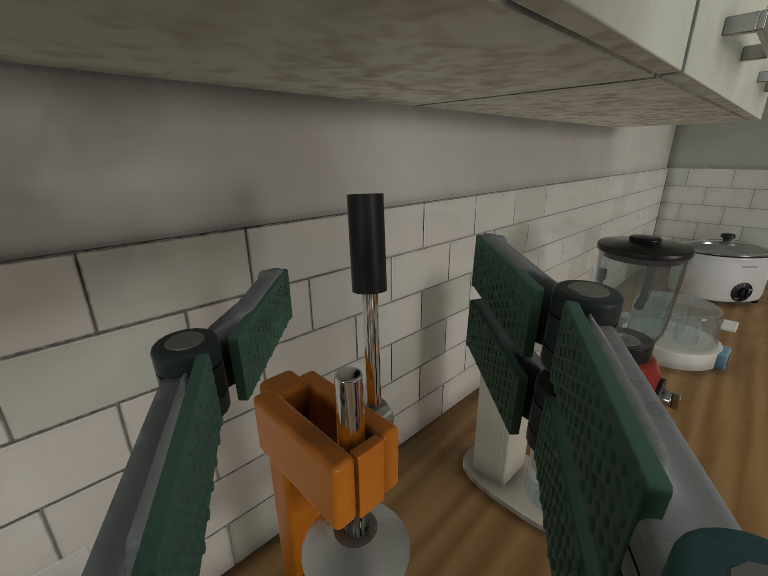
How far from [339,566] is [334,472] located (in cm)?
8.8

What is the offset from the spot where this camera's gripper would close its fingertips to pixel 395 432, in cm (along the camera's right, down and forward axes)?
(0.9, 8.6, 7.8)

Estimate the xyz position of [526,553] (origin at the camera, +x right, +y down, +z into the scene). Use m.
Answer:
(0.198, 0.369, 0.532)

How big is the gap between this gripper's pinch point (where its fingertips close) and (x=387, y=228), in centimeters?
40.6

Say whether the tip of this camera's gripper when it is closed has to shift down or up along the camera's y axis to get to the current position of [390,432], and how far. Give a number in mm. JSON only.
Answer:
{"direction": "down", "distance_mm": 85}

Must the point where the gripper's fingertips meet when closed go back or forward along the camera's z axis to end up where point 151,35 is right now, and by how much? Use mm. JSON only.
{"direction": "forward", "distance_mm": 40}

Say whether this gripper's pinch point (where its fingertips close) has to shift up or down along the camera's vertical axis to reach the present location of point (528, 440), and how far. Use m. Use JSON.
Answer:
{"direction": "down", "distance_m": 0.046}

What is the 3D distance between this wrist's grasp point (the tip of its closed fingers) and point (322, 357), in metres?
0.384

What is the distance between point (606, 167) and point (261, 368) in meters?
1.330

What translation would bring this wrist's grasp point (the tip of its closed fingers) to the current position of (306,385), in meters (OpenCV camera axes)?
(-0.060, 0.068, 0.130)

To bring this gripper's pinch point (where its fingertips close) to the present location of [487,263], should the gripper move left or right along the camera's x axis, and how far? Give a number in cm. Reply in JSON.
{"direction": "right", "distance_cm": 4.6}

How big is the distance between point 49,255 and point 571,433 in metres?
0.392

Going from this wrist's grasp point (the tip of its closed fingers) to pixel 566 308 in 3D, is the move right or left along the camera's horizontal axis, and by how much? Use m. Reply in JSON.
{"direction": "right", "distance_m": 0.053}

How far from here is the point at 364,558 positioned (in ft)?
0.852

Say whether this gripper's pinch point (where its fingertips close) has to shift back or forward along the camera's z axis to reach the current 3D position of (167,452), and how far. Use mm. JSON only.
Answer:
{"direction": "back", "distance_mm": 94}

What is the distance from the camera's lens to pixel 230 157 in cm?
39.9

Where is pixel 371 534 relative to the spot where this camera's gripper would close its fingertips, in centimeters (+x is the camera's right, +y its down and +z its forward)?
(-0.8, 16.5, 9.6)

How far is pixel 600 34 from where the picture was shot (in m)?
0.227

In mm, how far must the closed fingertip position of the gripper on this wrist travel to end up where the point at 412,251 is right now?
457

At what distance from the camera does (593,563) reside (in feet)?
0.252
